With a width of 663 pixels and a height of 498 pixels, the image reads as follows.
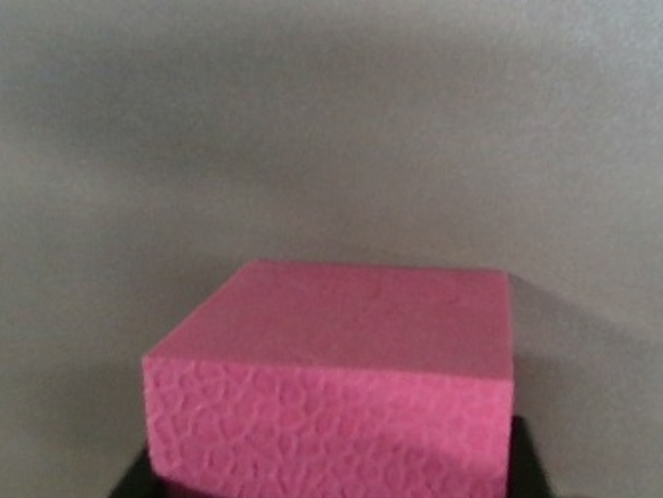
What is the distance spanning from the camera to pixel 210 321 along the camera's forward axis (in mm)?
145

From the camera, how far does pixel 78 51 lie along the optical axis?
6.93 inches

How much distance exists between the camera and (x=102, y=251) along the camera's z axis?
188 mm

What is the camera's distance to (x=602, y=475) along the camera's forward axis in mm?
181

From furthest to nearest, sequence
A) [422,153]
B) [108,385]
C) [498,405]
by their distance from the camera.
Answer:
[108,385]
[422,153]
[498,405]

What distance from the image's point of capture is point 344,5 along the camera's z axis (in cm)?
16.2

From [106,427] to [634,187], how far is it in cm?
13.9

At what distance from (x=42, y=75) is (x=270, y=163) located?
0.185ft

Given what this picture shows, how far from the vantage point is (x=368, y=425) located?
127mm

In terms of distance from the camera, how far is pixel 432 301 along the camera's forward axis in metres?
0.155

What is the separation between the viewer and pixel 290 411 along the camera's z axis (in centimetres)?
12.9

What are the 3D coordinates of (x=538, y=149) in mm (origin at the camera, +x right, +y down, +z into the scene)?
(45, -22, 163)

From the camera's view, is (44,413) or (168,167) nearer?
(168,167)

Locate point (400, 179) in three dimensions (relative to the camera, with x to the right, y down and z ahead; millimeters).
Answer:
(15, -16, 170)

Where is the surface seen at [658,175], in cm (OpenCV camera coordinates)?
(7.0, -1.6, 16.0)

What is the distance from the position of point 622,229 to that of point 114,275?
0.117 metres

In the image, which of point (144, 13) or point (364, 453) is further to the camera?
point (144, 13)

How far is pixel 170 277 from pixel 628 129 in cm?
10.9

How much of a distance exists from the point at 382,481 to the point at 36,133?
0.114 metres

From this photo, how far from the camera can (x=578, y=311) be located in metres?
0.171

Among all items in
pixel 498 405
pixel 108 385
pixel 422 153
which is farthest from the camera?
pixel 108 385

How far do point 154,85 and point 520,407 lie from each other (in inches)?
4.37

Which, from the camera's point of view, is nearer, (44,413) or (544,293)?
(544,293)
